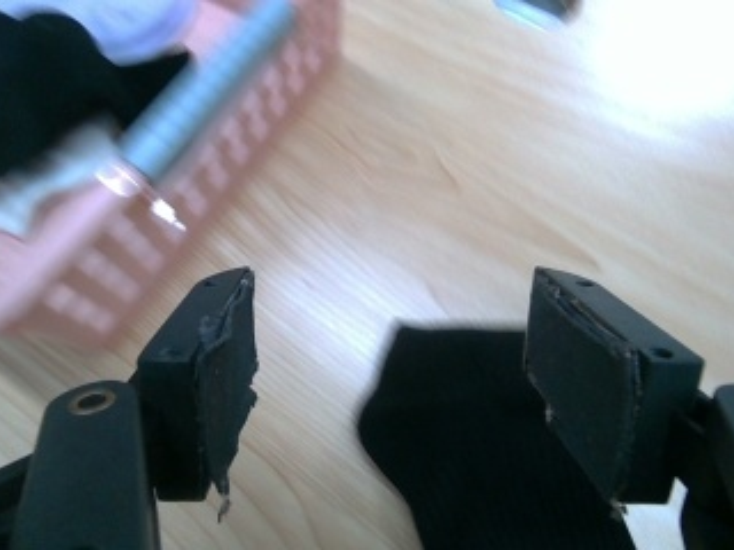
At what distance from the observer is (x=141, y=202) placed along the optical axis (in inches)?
6.74

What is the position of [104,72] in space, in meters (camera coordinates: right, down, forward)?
(-0.114, -0.088, 0.211)

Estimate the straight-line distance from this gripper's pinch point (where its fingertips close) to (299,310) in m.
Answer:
0.11

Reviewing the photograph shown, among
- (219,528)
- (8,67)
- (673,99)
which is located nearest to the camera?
(219,528)

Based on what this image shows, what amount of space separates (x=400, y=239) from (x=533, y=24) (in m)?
0.15

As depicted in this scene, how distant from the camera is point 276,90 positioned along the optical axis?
0.710 feet

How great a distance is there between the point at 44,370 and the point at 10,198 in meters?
0.08

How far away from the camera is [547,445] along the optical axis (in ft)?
0.65

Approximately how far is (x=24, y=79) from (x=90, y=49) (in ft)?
0.11

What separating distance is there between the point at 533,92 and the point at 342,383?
0.17 m

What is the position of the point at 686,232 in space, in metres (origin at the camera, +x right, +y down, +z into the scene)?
(0.146, -0.019, 0.232)

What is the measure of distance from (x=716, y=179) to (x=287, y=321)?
21.2 cm

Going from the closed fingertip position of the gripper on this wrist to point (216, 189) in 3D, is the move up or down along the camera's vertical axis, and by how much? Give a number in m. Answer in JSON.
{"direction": "up", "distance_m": 0.044}

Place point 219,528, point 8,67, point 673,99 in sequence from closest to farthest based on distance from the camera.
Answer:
1. point 219,528
2. point 8,67
3. point 673,99

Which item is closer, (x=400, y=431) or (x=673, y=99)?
(x=400, y=431)

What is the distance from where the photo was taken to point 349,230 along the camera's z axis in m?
0.23

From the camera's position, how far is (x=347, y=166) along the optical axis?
9.46 inches

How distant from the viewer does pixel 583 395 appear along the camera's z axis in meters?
0.08

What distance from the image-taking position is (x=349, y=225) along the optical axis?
23.0cm

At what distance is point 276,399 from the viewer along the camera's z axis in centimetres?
20.3

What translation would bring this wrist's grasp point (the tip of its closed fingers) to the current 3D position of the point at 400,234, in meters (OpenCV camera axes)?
(0.011, -0.025, 0.116)

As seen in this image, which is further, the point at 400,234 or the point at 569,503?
the point at 400,234

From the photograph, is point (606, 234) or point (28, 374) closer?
point (28, 374)

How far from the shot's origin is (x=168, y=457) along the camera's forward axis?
69mm

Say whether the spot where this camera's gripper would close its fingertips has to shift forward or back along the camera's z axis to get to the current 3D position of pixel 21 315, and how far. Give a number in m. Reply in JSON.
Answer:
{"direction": "forward", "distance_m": 0.021}

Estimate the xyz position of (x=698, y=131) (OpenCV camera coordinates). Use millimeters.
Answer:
(163, -71, 250)

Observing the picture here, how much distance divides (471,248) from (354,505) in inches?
4.67
